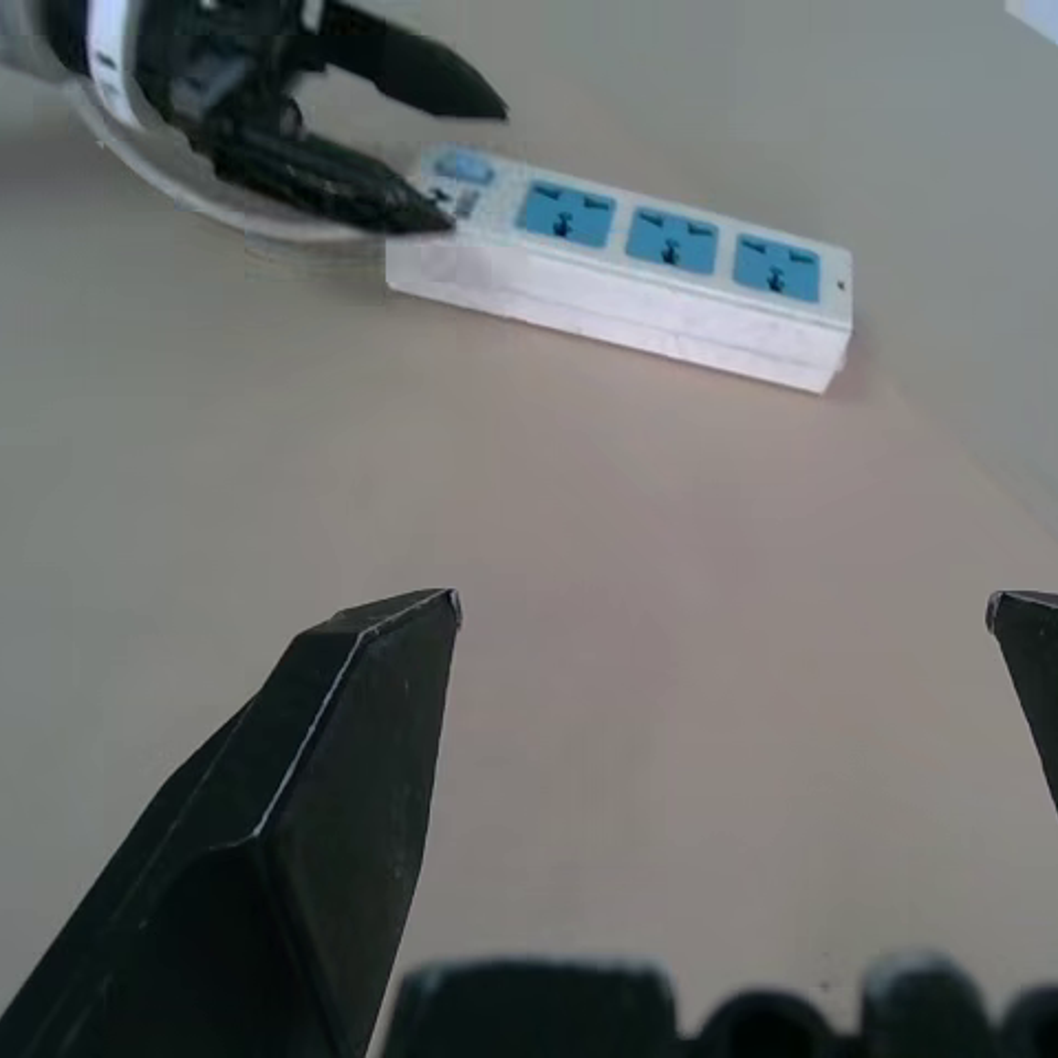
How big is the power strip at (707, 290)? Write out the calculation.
True span ≈ 15.1 cm
Edges: (458, 226), (853, 329)
Span in the image = sqrt((853 - 458)^2 + (329 - 226)^2) = 408 px
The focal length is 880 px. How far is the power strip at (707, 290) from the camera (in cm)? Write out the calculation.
Depth = focal length * true span / span in the image = 880 * 15.1 / 408 = 32.6 cm
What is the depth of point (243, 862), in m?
0.058
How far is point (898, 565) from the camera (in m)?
0.308
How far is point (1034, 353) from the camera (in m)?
0.408
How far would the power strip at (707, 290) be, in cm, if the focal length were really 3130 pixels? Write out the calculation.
Depth = focal length * true span / span in the image = 3130 * 15.1 / 408 = 115.8 cm
